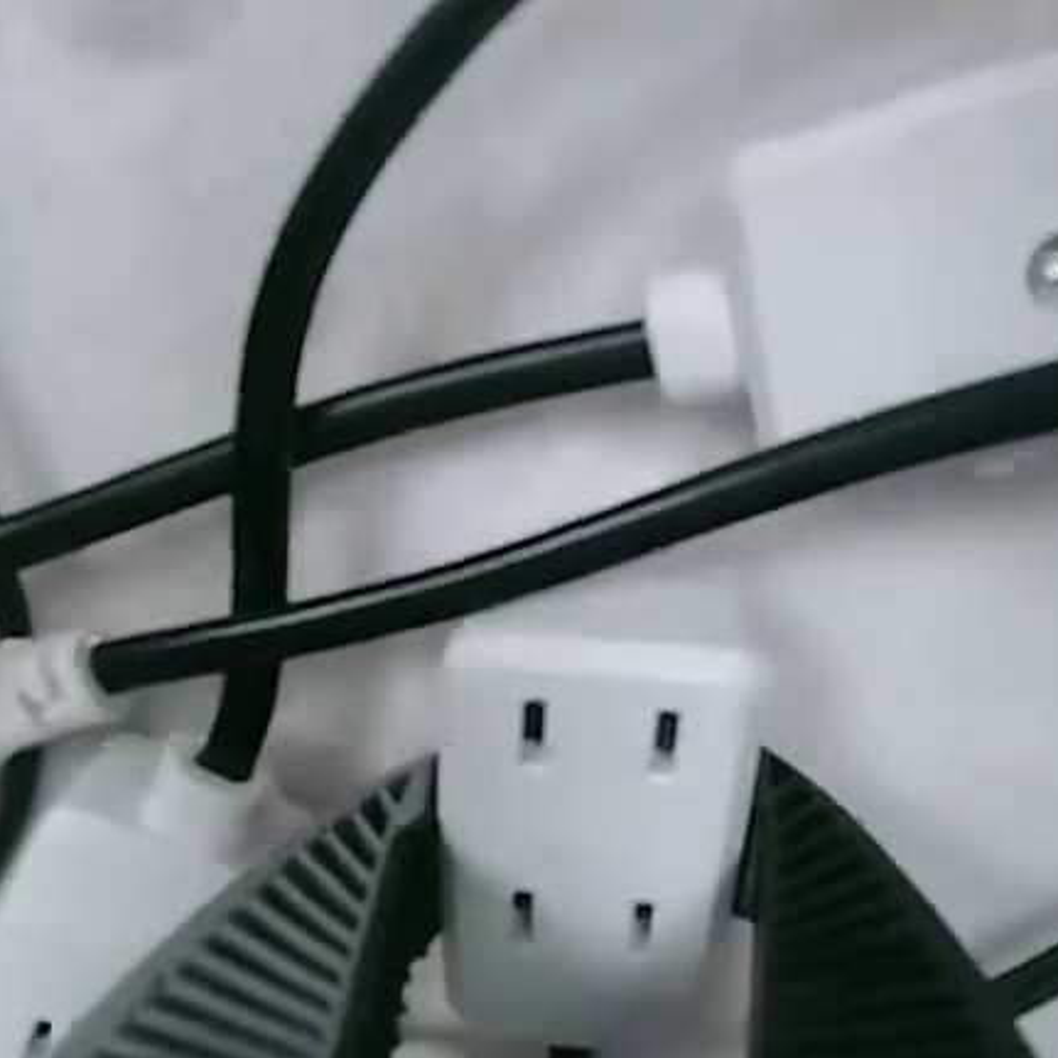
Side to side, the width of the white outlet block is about 2.8 cm.
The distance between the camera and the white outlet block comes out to 10.5 cm.
